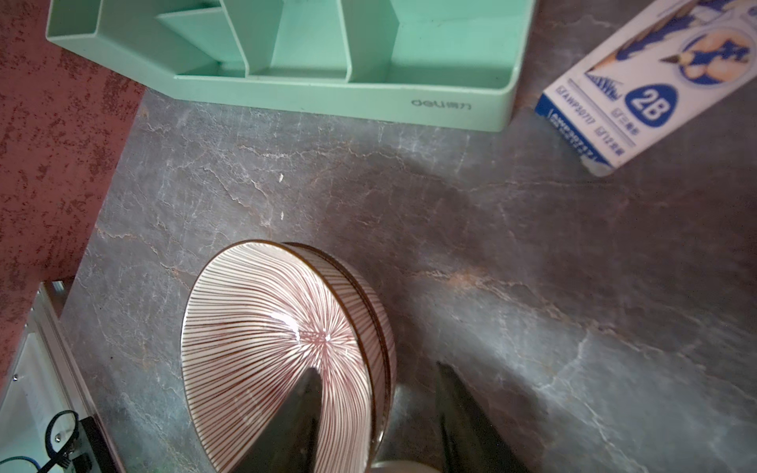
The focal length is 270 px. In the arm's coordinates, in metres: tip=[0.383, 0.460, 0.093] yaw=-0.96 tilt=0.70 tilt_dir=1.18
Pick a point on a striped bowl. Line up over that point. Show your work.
Striped bowl: pixel (282, 312)
Where the gripper would land: (375, 383)
Gap right in the image: about -0.079 m
Gap up in the image: about 0.011 m
Image right, in the arm's axes = (cos(yaw), sin(yaw)) = (cos(-0.96), sin(-0.96)) = (0.574, -0.819)
Image up, in the arm's axes = (-sin(yaw), cos(yaw)) = (0.819, 0.574)
Move = gap right * image right + gap up * image up = -0.079 * (0.574, -0.819) + 0.011 * (0.819, 0.574) = (-0.036, 0.071) m
Goal = tip + move = (0.383, 0.460) + (-0.036, 0.071) = (0.347, 0.531) m
Distance to move = sqrt((-0.036)^2 + 0.071^2) = 0.080 m
Lined up to begin with (within 0.02 m)? 0.080 >= 0.02, so no
